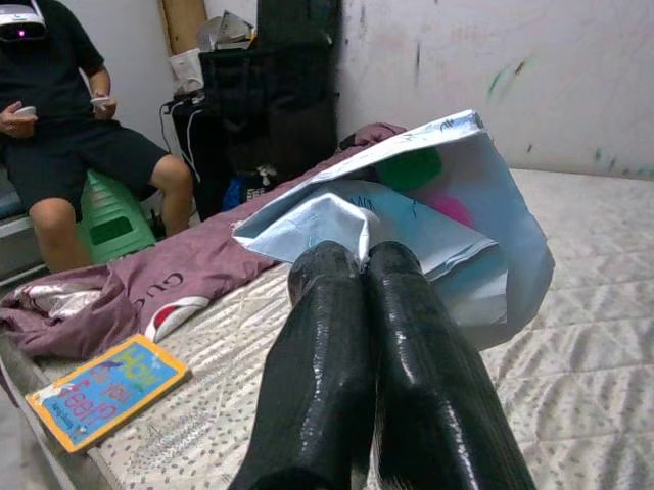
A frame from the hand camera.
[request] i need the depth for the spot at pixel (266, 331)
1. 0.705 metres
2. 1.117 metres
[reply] 1
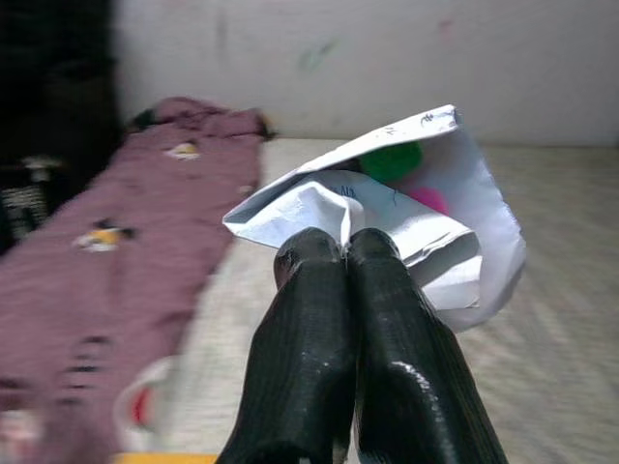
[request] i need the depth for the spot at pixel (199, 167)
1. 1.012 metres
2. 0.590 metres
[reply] 1
